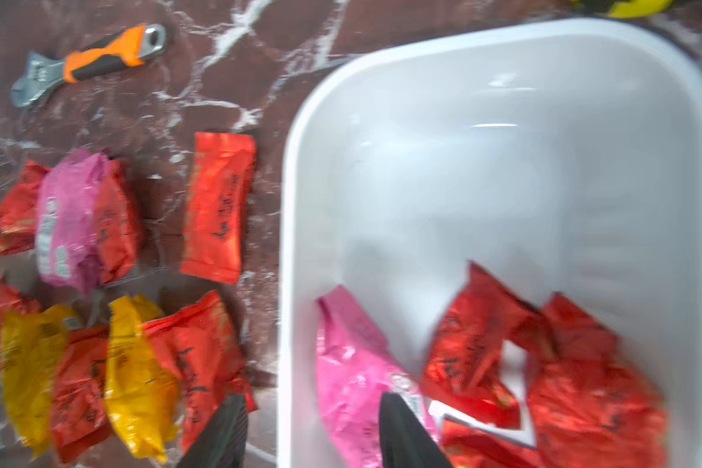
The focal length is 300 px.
**Sideways distance, fingertips to the white storage box at (526,148)? Answer in millimetres. A rough figure will do. Format: JSON Count right as positive.**
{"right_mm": 125}

**Left or right of the gripper: the red tea bag at (225,158)? Format: JSON**
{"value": "left"}

**How far should the end effector advance along its axis to be level with the white storage box at (526,148)? Answer in millimetres. A rough figure will do. Format: JSON**
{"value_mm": 117}

**90 mm forward along the gripper axis — would that still leave it short of the red tea bag at (225,158)? Format: JSON**
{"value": true}

